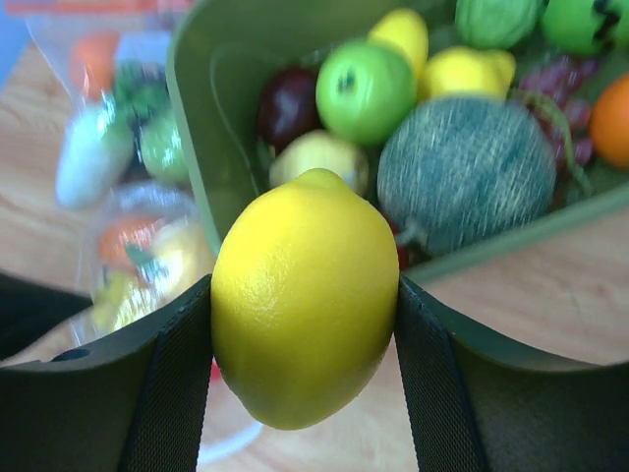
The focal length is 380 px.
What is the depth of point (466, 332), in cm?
9.0
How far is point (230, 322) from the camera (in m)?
0.12
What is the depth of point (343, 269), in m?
0.11
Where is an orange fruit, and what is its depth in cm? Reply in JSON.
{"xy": [610, 112], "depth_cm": 28.0}
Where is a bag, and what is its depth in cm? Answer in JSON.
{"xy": [105, 48], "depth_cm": 38.0}
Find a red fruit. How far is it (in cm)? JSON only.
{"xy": [287, 112], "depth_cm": 34.0}
